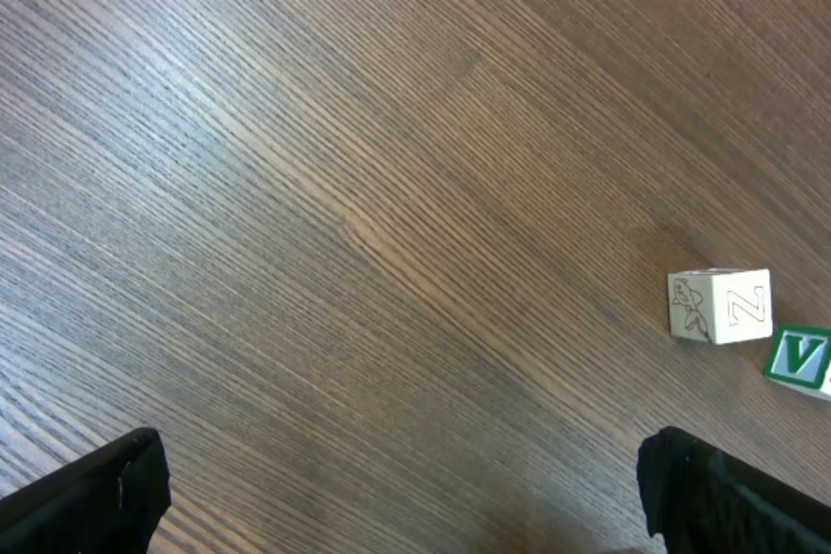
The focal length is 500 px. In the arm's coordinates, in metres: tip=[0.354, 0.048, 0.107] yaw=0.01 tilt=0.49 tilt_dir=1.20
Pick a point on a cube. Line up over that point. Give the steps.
Cube: pixel (827, 363)
Spot straight below the gripper: (356, 355)
Error right in the image ≈ 0.210 m
Error up in the image ≈ -0.004 m
Image right, in the arm's axes = (cos(yaw), sin(yaw)) = (cos(0.01), sin(0.01)) = (1.000, 0.010)
Image up, in the arm's axes = (-sin(yaw), cos(yaw)) = (-0.010, 1.000)
Move = error right · image right + error up · image up = 0.210 · (1.000, 0.010) + (-0.004) · (-0.010, 1.000) = (0.210, -0.002) m
Goal = tip + move = (0.354, 0.048) + (0.210, -0.002) = (0.564, 0.046) m
Length of the move = √(0.210² + (-0.002)²) = 0.210 m
Lined up before the move (within 0.02 m)? 0.210 ≥ 0.02, so no
